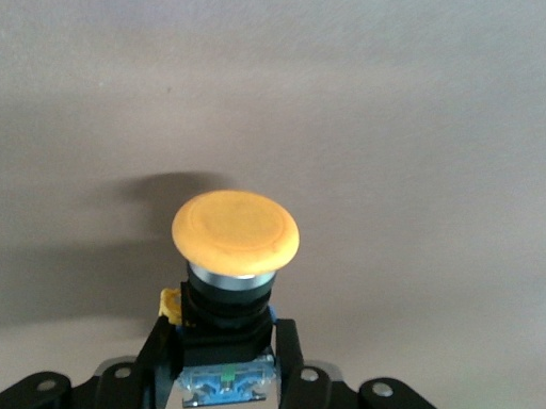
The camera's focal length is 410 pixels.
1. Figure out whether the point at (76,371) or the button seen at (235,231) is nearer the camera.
the button seen at (235,231)
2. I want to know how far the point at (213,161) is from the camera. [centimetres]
15.6 centimetres
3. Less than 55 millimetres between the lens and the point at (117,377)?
no
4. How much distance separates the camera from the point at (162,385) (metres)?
0.132 metres
